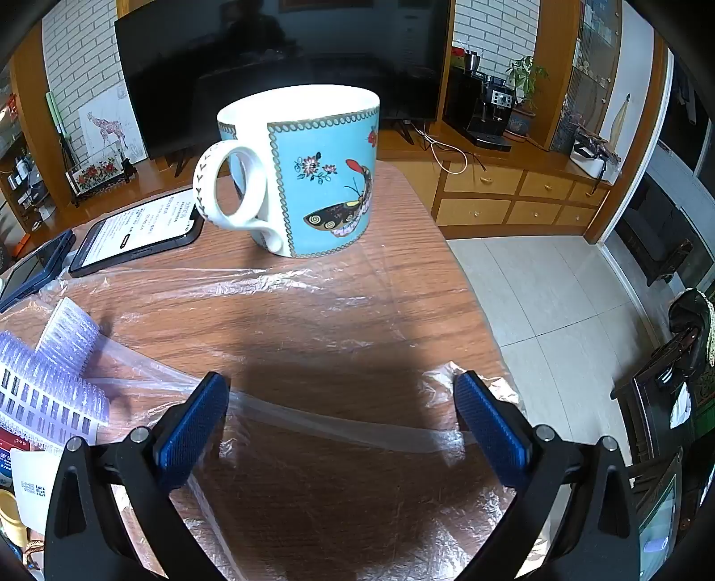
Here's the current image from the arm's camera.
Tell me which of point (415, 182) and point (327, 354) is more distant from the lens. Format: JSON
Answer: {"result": "point (415, 182)"}
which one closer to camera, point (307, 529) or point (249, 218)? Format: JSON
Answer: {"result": "point (307, 529)"}
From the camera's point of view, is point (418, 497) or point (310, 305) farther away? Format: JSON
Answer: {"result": "point (310, 305)"}
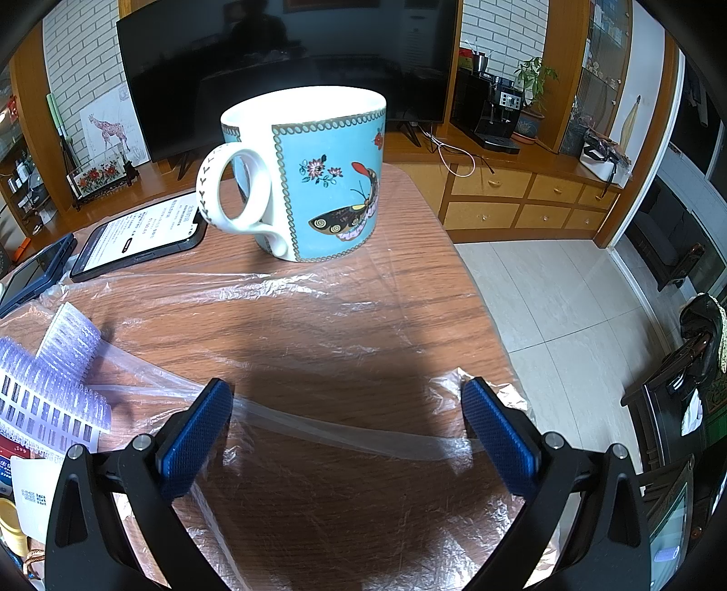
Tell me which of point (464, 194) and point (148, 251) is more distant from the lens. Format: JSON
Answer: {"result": "point (464, 194)"}
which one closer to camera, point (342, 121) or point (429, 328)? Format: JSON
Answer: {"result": "point (342, 121)"}
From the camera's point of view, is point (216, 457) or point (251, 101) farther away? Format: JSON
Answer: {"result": "point (251, 101)"}
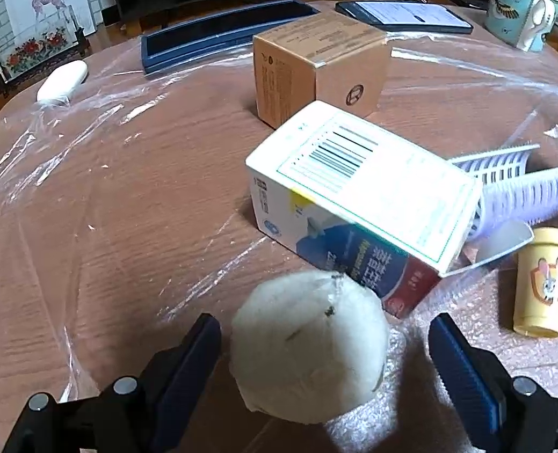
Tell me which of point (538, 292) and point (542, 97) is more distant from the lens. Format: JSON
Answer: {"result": "point (542, 97)"}
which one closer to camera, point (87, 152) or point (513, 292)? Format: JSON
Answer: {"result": "point (513, 292)"}
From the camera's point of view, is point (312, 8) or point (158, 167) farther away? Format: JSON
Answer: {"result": "point (312, 8)"}
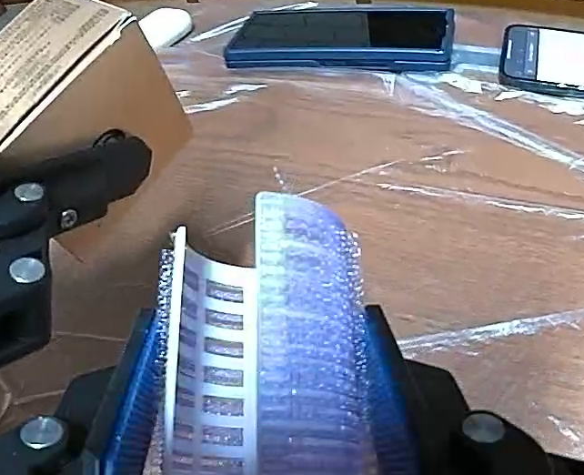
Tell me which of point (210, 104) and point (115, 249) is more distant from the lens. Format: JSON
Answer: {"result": "point (210, 104)"}
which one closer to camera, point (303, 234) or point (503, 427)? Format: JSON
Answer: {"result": "point (503, 427)"}
